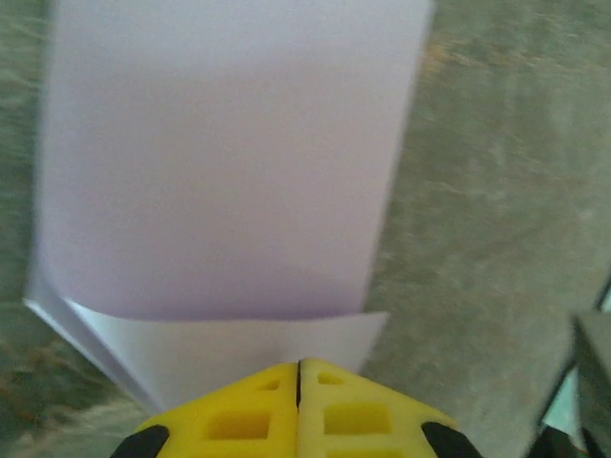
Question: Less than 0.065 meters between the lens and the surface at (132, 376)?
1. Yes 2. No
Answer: 2

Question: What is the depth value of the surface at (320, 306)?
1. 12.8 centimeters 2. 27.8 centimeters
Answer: 1

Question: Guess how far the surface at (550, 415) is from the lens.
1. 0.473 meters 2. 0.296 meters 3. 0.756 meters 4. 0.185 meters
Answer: 2

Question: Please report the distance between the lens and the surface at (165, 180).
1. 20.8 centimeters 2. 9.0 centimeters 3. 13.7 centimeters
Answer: 2

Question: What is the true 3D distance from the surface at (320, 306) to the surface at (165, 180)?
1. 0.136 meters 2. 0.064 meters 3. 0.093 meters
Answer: 2

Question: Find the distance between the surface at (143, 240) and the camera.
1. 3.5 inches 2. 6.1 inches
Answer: 1

